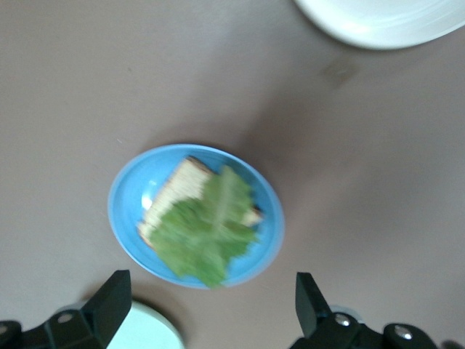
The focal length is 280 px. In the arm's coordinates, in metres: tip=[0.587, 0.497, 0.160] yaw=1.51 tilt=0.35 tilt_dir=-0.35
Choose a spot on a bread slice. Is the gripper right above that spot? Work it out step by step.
Bread slice: pixel (184, 185)
Going straight down, the gripper lands at: (235, 178)
Gap right in the picture ≈ -0.057 m
Gap up in the picture ≈ -0.018 m
Picture right, in the arm's axes = (cos(yaw), sin(yaw)) = (cos(1.51), sin(1.51)) = (0.061, 0.998)
Picture up, in the arm's axes = (-sin(yaw), cos(yaw)) = (-0.998, 0.061)
Move = gap right · picture right + gap up · picture up = -0.057 · (0.061, 0.998) + (-0.018) · (-0.998, 0.061) = (0.014, -0.058) m
Goal = tip + move = (0.587, 0.497) + (0.014, -0.058) = (0.601, 0.439) m
Length of the move = √(0.014² + (-0.058)²) = 0.060 m
Lined up (within 0.02 m)? 0.060 ≥ 0.02, so no
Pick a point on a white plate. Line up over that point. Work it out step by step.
White plate: pixel (376, 25)
Going straight down, the gripper lands at: (235, 178)
Gap right in the picture ≈ 0.116 m
Gap up in the picture ≈ 0.137 m
Picture right, in the arm's axes = (cos(yaw), sin(yaw)) = (cos(1.51), sin(1.51)) = (0.061, 0.998)
Picture up, in the arm's axes = (-sin(yaw), cos(yaw)) = (-0.998, 0.061)
Move = gap right · picture right + gap up · picture up = 0.116 · (0.061, 0.998) + 0.137 · (-0.998, 0.061) = (-0.130, 0.124) m
Goal = tip + move = (0.587, 0.497) + (-0.130, 0.124) = (0.457, 0.621) m
Length of the move = √((-0.130)² + 0.124²) = 0.180 m
Lined up already (within 0.02 m)? 0.180 ≥ 0.02, so no
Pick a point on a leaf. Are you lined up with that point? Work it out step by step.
Leaf: pixel (200, 234)
Going straight down, the gripper lands at: (235, 178)
Gap right in the picture ≈ -0.040 m
Gap up in the picture ≈ -0.076 m
Picture right, in the arm's axes = (cos(yaw), sin(yaw)) = (cos(1.51), sin(1.51)) = (0.061, 0.998)
Picture up, in the arm's axes = (-sin(yaw), cos(yaw)) = (-0.998, 0.061)
Move = gap right · picture right + gap up · picture up = -0.040 · (0.061, 0.998) + (-0.076) · (-0.998, 0.061) = (0.073, -0.045) m
Goal = tip + move = (0.587, 0.497) + (0.073, -0.045) = (0.660, 0.452) m
Length of the move = √(0.073² + (-0.045)²) = 0.086 m
Lined up (within 0.02 m)? 0.086 ≥ 0.02, so no
